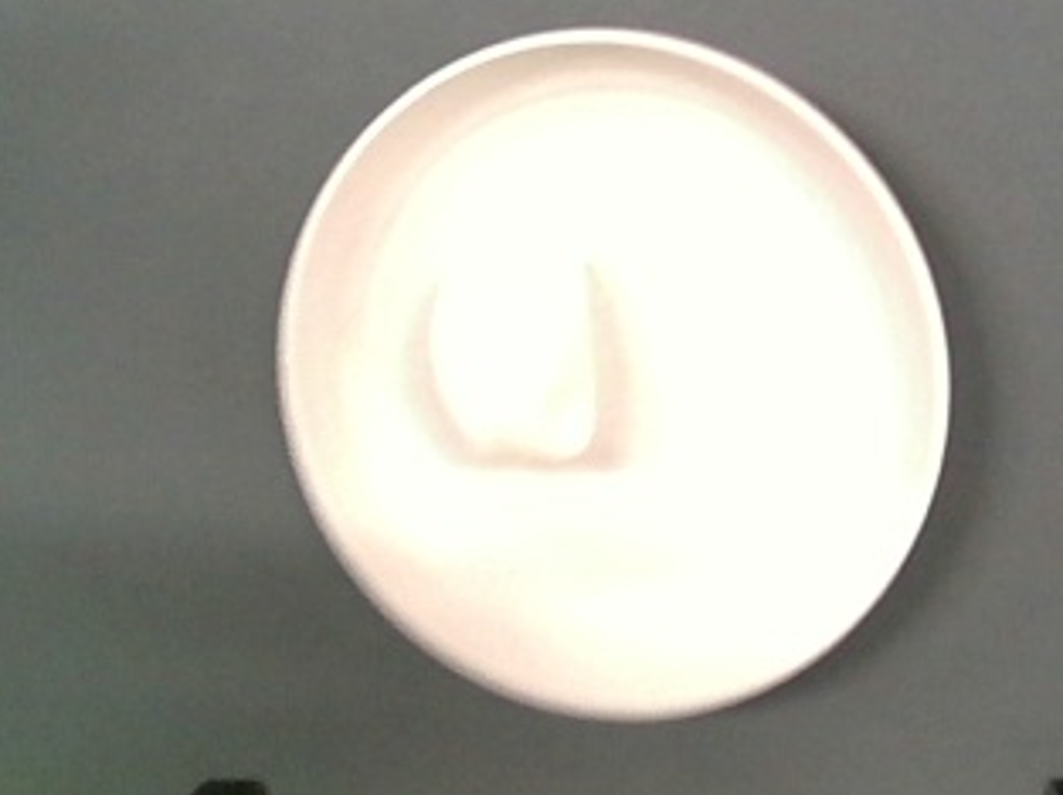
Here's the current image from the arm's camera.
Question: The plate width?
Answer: About 19.6 centimetres

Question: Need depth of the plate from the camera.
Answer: About 39.0 centimetres

